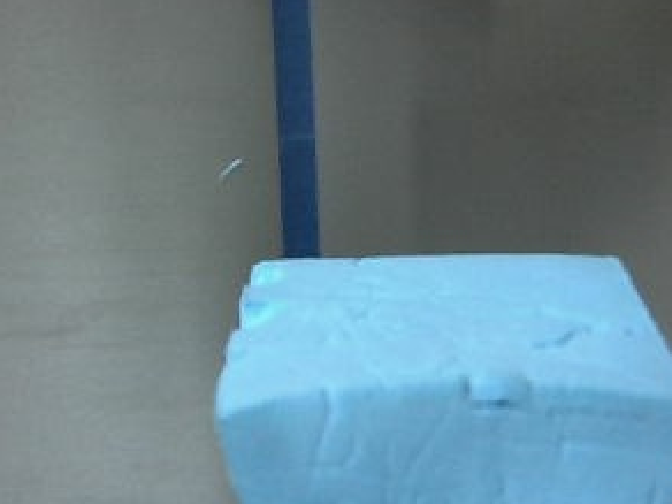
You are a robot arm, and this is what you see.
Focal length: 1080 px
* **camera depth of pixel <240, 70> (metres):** 0.28
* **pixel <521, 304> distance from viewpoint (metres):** 0.15
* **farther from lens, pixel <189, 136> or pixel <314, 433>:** pixel <189, 136>
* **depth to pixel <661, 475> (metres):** 0.14
